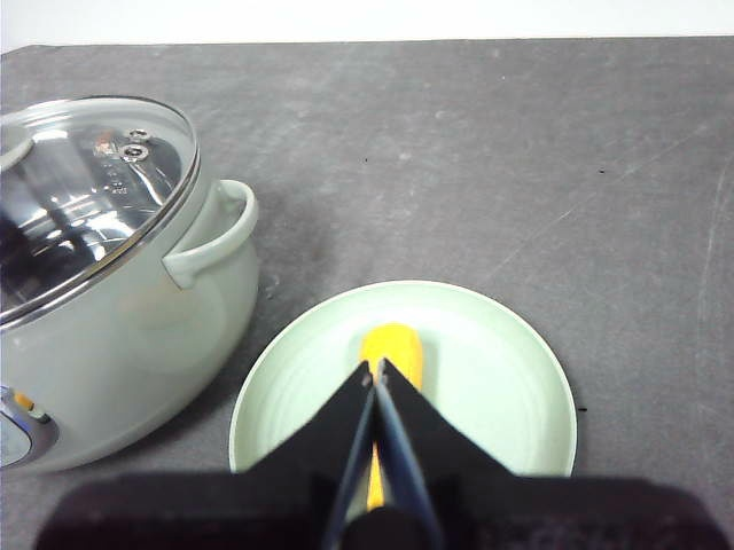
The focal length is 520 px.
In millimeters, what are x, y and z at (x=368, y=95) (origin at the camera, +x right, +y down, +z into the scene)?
(-9, -219, 636)

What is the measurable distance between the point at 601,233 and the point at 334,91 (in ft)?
1.283

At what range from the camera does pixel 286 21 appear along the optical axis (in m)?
0.770

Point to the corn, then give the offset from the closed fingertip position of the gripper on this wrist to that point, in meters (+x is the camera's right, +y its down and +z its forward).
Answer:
(392, 344), offset (0.010, 0.018, 0.184)

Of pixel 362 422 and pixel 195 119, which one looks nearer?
pixel 362 422

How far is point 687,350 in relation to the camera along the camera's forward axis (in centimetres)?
33.1

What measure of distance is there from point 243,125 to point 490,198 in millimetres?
329

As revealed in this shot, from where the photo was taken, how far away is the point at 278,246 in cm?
46.1

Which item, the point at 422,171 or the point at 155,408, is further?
the point at 422,171

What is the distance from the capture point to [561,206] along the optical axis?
443mm

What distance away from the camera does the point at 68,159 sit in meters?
0.383

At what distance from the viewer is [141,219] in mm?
413

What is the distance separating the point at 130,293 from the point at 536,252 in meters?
0.292

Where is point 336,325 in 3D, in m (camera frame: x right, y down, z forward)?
(-0.028, 0.038, 0.369)

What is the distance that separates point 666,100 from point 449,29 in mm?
305

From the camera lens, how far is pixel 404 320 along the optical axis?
0.369 m

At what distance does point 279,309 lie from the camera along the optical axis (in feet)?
1.341

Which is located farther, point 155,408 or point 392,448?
point 155,408

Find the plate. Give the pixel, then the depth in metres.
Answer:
(505,378), 0.328 metres
